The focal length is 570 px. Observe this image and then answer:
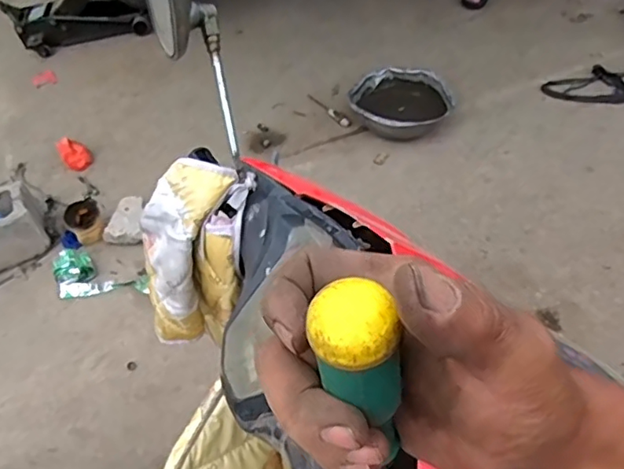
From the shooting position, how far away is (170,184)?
589mm

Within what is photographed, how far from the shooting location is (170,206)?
1.925 feet

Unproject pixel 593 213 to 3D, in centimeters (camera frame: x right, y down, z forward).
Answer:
(68.9, -5.1, 139.0)

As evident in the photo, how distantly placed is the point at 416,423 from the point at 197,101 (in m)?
1.696

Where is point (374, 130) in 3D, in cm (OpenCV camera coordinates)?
(18.0, -30.0, 163.8)

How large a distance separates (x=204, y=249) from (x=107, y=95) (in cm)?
145.7

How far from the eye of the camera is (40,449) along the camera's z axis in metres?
1.313

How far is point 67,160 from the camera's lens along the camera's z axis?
1.713 metres

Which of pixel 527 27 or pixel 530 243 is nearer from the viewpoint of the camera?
pixel 530 243

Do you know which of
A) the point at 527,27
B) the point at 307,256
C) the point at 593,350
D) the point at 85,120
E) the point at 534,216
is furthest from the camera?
the point at 85,120

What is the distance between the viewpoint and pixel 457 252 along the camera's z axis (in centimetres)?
144.6

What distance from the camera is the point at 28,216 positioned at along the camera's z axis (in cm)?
150.7

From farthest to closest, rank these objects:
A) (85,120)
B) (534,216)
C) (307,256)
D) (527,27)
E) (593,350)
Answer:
1. (85,120)
2. (527,27)
3. (534,216)
4. (593,350)
5. (307,256)

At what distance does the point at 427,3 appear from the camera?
176.8 cm

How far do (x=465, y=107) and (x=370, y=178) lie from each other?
1.105 ft

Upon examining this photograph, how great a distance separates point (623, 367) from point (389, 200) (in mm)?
690

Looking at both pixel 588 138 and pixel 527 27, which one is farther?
pixel 527 27

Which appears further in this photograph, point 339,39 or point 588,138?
point 339,39

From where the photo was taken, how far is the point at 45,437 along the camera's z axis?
132.7 cm

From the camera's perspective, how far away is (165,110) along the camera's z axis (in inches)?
71.56

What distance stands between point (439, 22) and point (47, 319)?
1407 millimetres

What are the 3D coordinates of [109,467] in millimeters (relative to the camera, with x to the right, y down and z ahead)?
(-445, 510, 1249)

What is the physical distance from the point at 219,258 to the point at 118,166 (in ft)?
4.199
